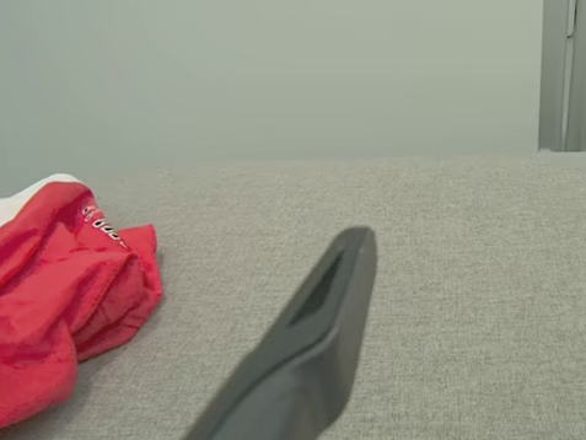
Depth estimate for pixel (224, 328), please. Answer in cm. 33.5
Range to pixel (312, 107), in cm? 83.4
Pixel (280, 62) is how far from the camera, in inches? 32.0
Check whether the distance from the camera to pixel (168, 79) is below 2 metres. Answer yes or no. Yes
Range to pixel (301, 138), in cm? 85.9
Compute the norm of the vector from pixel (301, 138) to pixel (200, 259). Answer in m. 0.484
